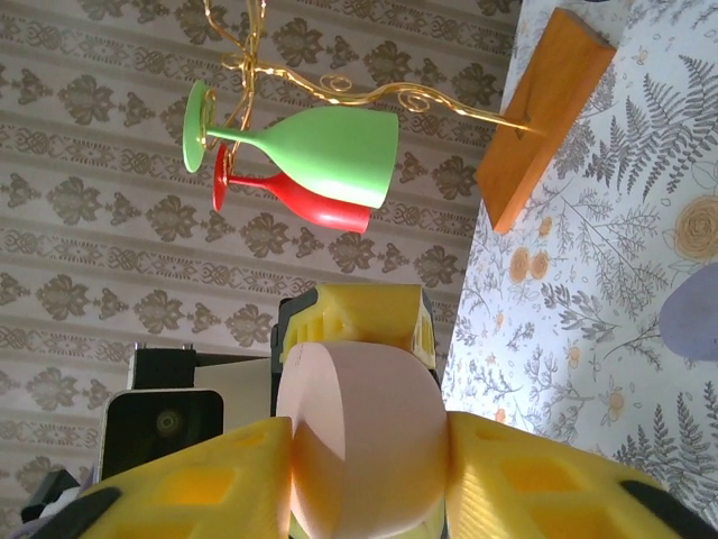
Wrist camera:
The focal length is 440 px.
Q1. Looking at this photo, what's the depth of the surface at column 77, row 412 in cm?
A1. 65.6 centimeters

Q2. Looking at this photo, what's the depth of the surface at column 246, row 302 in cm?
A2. 66.9 centimeters

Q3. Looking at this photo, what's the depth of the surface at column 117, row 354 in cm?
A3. 65.3 centimeters

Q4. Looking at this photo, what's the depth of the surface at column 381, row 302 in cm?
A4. 12.9 centimeters

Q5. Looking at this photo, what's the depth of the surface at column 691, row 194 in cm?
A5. 27.6 centimeters

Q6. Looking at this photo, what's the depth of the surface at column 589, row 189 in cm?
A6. 37.9 centimeters

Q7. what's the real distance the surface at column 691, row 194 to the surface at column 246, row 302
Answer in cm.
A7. 56.1 centimeters

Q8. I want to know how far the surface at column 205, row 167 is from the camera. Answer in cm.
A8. 63.6 centimeters

